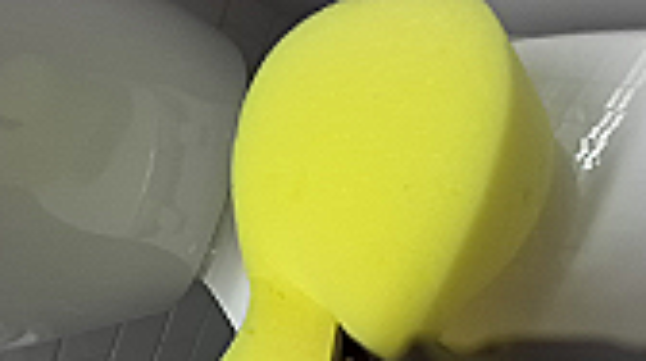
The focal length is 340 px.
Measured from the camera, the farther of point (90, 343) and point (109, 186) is point (90, 343).
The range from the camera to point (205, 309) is 67.7 centimeters.
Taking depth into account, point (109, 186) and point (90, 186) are 1.5 centimeters apart.
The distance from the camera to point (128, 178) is 30.7 centimeters.
